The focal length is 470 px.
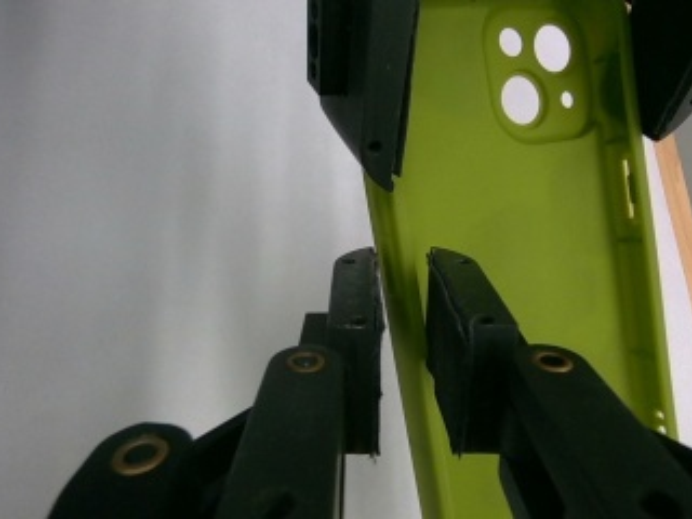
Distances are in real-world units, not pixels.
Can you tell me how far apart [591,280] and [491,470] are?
0.060 m

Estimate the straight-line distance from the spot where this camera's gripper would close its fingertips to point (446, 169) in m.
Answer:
0.031

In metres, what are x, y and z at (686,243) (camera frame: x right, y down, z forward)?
(0.327, -0.016, 0.436)

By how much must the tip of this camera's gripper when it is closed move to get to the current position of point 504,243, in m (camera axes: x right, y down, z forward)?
(0.028, -0.011, 0.008)

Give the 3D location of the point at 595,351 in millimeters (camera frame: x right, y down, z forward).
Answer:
(65, 24, 120)

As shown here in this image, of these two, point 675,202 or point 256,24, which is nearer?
point 256,24

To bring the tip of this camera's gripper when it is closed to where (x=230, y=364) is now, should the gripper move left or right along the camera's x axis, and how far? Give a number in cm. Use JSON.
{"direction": "left", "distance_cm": 5.7}

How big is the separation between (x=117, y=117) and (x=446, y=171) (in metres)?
0.140

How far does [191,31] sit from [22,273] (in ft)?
0.414

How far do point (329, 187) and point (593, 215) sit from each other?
0.127 meters

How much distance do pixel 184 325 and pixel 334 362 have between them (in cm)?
12.5

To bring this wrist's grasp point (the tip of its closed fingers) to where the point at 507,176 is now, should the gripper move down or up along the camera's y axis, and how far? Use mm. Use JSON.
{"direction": "up", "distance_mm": 28}

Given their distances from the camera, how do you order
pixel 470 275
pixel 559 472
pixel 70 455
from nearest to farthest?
pixel 559 472 → pixel 470 275 → pixel 70 455

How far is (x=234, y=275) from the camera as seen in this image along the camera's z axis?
0.192 meters

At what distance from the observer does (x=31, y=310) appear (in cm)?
15.7

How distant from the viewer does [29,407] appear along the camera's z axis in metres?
0.149

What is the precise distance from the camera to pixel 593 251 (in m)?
0.127

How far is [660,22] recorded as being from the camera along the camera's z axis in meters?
0.113

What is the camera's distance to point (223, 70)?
0.706 feet

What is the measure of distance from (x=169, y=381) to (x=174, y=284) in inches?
1.41

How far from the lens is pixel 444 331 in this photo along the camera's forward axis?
0.080 metres

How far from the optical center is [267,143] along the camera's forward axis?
0.216 m

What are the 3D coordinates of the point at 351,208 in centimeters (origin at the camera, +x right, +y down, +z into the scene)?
(0.3, -2.5, 22.9)

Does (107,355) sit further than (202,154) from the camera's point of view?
No

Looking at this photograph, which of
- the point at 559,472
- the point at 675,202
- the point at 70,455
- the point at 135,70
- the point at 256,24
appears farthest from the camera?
the point at 675,202

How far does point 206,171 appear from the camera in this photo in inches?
7.81

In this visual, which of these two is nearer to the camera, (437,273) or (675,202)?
(437,273)
